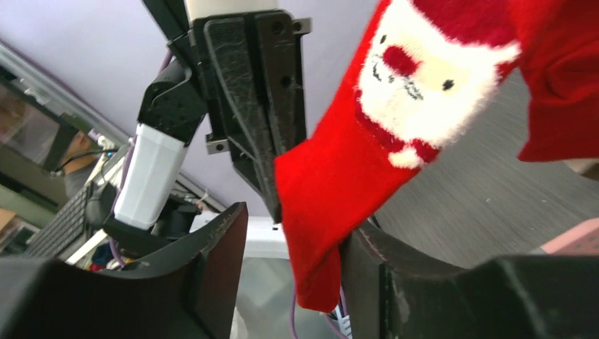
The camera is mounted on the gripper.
Q: Is pixel (225, 58) nearer than 400 millimetres to the camera or not? Reply YES or NO.
A: YES
Q: Estimate depth: pixel (508, 130). Answer in mm.
A: I'd estimate 521 millimetres.
Q: Please report the distance between the lens and pixel (155, 231). Answer in mm.
A: I'd say 443 millimetres.
Q: Is pixel (283, 41) more remote from the camera than pixel (53, 136)? Reply YES or NO.
A: NO
Q: Compute the depth of pixel (434, 181) in camera coordinates. Answer in mm.
A: 562 millimetres or so.
Q: Any idea how far pixel (434, 181) is from pixel (225, 58), in mm?
A: Roughly 492 millimetres in a straight line.
Q: If I'm looking through this camera, how far away is pixel (115, 152), in mm?
A: It's 644 millimetres away.
Q: Pixel (115, 152) is how far from pixel (155, 231), in mm?
A: Around 298 millimetres.
